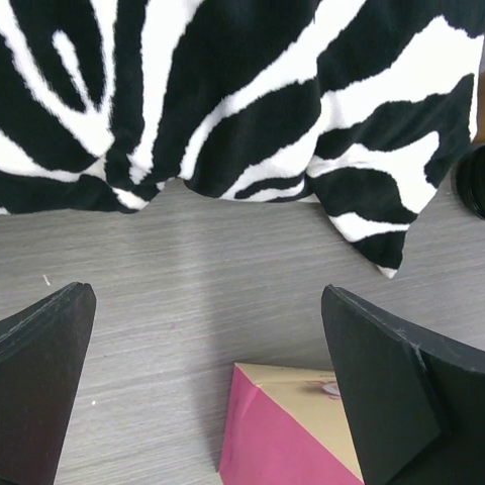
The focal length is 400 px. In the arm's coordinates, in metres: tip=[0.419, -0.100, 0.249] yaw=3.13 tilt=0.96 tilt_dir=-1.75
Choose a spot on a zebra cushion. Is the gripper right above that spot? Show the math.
Zebra cushion: at (36, 105)
Spot straight below the gripper: (154, 279)
Offset right in the image ≈ -0.079 m
Offset up in the image ≈ 0.101 m
Image right, in the arm's axes = (cos(yaw), sin(yaw)) = (cos(3.13), sin(3.13)) = (-1.000, 0.012)
Image up, in the arm's axes = (-sin(yaw), cos(yaw)) = (-0.012, -1.000)
Move = offset right * image right + offset up * image up = -0.079 * (-1.000, 0.012) + 0.101 * (-0.012, -1.000) = (0.078, -0.102) m
Goal = tip + move = (0.419, -0.100) + (0.078, -0.102) = (0.497, -0.202) m
Length of the move = sqrt(0.078^2 + (-0.102)^2) = 0.128 m
Lined up (within 0.02 m)? 0.128 >= 0.02, so no
